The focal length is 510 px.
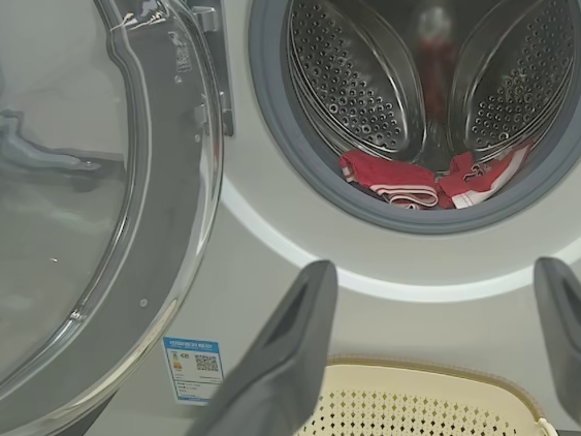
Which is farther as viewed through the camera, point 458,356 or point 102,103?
point 458,356

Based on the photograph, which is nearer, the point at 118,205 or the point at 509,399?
the point at 118,205

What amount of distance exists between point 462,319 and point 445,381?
78mm

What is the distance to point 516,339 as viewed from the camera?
0.533 metres

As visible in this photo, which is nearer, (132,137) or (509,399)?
(132,137)

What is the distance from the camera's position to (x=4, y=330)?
1.067 feet

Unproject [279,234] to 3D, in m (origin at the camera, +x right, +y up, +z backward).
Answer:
(-0.010, -0.018, -0.565)

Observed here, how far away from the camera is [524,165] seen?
47.8 cm

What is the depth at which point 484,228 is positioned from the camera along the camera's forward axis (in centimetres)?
50.2

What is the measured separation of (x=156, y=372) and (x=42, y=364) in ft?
1.575

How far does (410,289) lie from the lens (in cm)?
54.7

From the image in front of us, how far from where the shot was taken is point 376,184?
534 millimetres

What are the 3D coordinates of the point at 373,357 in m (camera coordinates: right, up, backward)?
(0.094, -0.163, -0.580)

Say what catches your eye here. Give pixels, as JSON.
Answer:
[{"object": "drum", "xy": [353, 71]}]

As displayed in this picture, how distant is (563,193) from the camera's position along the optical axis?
1.512 ft

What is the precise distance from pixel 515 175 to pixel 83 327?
394 mm

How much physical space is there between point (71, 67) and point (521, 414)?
510 millimetres

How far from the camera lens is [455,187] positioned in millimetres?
519
